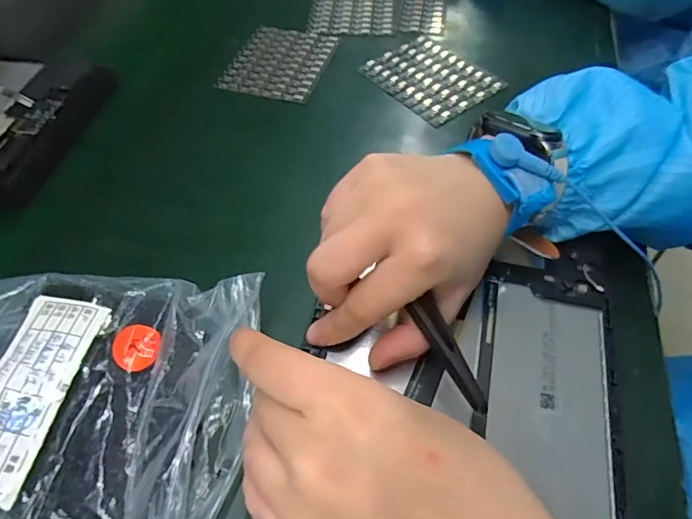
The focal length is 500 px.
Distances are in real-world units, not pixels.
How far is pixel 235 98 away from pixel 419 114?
150 mm

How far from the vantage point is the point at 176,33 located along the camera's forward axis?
2.531 ft

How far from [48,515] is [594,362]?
0.841ft

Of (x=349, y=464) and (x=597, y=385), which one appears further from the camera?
(x=597, y=385)

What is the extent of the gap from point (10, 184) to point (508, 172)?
318mm

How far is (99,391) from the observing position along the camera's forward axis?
241 mm

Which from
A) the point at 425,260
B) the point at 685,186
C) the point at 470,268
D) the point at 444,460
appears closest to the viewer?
the point at 444,460

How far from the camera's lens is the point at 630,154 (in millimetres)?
251

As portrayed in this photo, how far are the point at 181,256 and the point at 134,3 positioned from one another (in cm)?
61.6

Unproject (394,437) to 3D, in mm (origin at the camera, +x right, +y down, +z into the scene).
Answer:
(16, 57, 159)

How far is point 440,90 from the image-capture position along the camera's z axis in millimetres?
408

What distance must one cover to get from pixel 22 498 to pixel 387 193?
20.6cm

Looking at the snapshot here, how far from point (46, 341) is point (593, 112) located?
0.303 meters

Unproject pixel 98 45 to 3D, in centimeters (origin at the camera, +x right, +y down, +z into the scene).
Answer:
(-40.0, -34.5, 80.3)

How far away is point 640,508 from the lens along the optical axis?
0.220 metres

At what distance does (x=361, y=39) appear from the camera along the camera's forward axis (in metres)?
0.453

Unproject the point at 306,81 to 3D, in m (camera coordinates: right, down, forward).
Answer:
(-0.033, -0.149, 0.416)

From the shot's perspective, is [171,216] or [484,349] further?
[171,216]

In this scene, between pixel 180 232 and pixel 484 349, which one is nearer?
pixel 484 349

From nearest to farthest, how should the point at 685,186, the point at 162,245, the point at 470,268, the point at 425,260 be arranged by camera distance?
the point at 425,260
the point at 470,268
the point at 685,186
the point at 162,245

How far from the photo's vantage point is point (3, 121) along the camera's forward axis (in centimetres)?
36.2

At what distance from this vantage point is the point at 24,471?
0.219 m

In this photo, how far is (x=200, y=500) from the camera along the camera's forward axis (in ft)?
0.745
